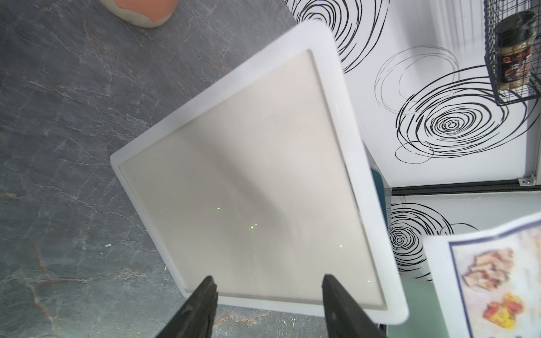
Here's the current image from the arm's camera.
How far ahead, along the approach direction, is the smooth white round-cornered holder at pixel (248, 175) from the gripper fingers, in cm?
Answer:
That'd be 5.2 cm.
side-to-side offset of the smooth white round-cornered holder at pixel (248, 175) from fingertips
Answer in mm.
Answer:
14 mm left to line up with the smooth white round-cornered holder at pixel (248, 175).
